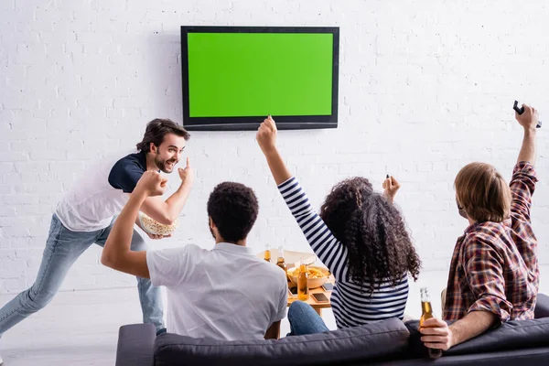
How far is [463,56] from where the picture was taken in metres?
4.49

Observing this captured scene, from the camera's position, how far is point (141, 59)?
411cm

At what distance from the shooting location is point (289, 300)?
267cm

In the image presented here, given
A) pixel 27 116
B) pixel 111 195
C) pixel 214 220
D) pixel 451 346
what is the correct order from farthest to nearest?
pixel 27 116, pixel 111 195, pixel 214 220, pixel 451 346

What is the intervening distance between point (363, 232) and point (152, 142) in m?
1.34

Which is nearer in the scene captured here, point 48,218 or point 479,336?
point 479,336

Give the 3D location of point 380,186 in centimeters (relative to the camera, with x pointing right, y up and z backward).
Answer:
(77, -2, -455)

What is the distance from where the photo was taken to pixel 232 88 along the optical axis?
4164 mm

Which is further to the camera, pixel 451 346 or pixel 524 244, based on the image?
pixel 524 244

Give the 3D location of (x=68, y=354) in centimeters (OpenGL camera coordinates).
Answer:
(-106, -88, -321)

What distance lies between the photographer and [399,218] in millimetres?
2051

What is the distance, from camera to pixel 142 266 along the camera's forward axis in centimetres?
188

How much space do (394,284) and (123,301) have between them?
2501 mm

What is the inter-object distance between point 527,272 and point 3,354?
2.58 metres

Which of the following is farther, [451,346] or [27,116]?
[27,116]

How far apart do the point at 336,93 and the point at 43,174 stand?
2.03m

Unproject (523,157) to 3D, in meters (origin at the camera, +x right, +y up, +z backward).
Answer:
(0.96, 0.10, -2.40)

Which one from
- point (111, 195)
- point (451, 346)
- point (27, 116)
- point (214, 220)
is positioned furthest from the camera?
point (27, 116)

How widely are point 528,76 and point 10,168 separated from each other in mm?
3683

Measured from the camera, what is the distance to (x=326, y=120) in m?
4.33

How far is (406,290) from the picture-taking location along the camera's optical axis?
2.07m

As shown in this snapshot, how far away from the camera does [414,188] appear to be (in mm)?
4602

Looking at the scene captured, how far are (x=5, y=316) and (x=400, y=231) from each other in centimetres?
209
